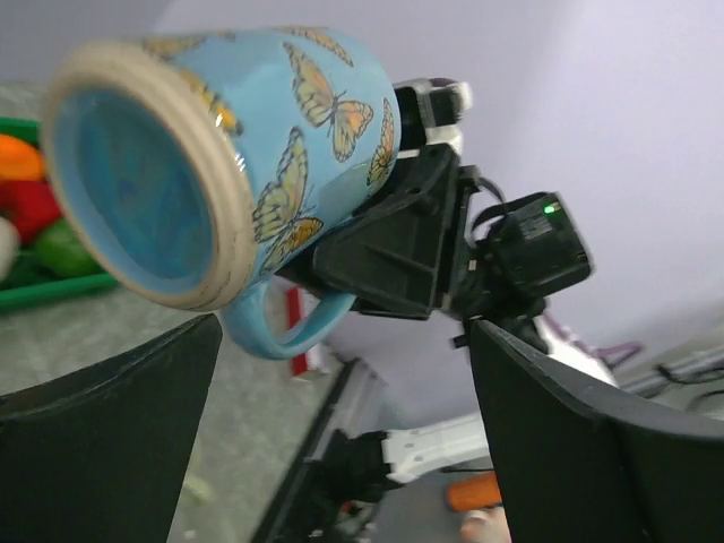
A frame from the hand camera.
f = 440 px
Is the gripper lined up with the handle at (242,317) to within 0.024 m? Answer in JSON.
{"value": false}
Is the gripper lined up with the mug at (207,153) to within 0.04 m? Answer in JSON.
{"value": false}
Determine if the end effector, advanced 0.03 m along its pointing direction, would still be short of the mug. Answer in JSON.
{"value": false}
How far does the TCP still need to travel forward to reach the level of the handle at (242,317), in meters? No need to be exact. Answer in JSON.
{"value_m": 0.01}
